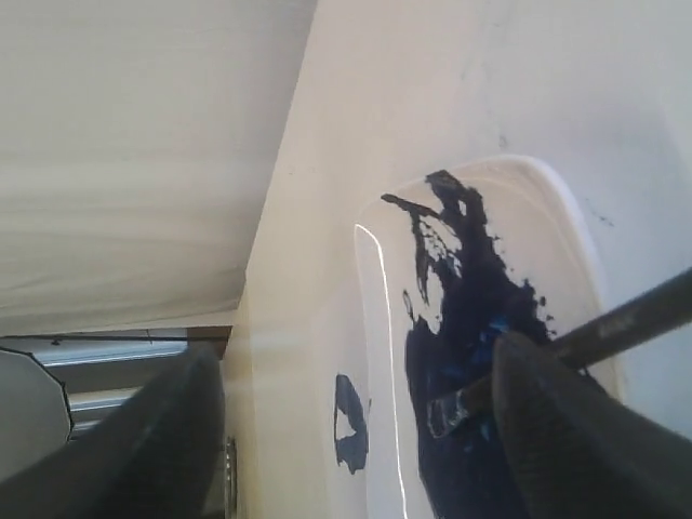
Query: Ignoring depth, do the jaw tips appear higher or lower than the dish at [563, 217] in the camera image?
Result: The jaw tips are lower in the camera image.
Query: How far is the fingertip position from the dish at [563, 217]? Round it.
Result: About 12 centimetres.
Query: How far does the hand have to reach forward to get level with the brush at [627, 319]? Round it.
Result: Looks like 2 centimetres.
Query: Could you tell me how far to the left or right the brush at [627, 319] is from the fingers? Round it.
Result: 7 centimetres to the right to line up with the brush at [627, 319].
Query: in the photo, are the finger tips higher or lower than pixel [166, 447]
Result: In the photo, the finger tips appear higher than pixel [166, 447].
